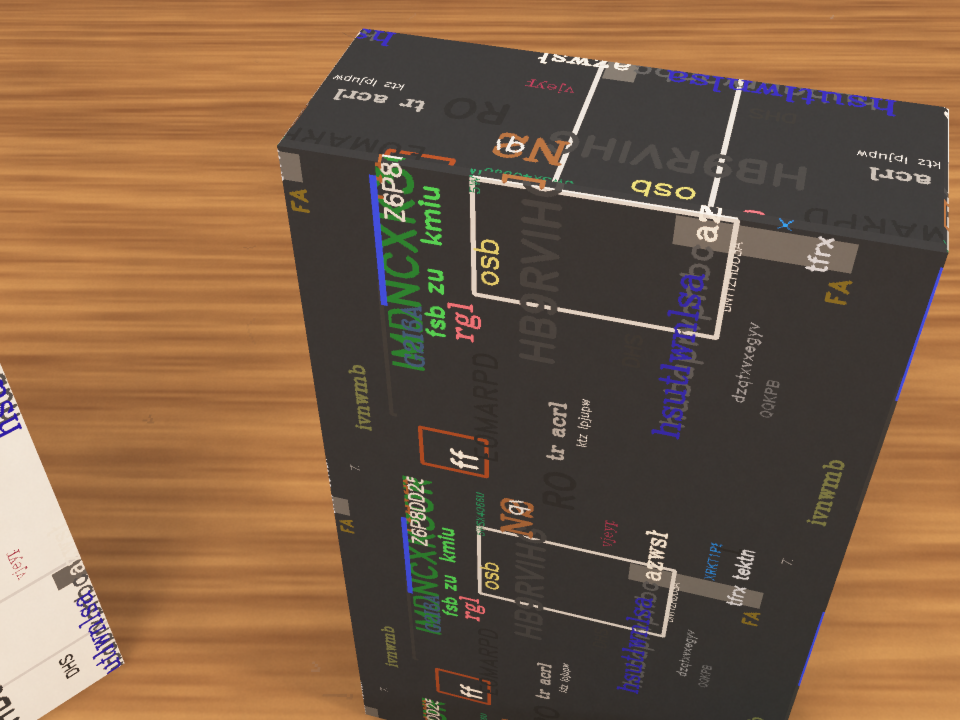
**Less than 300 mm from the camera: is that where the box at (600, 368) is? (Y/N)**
Y

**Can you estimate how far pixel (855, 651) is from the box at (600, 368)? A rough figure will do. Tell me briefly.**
About 153 mm, straight-line.

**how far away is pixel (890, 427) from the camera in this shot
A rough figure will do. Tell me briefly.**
Looks like 347 mm.

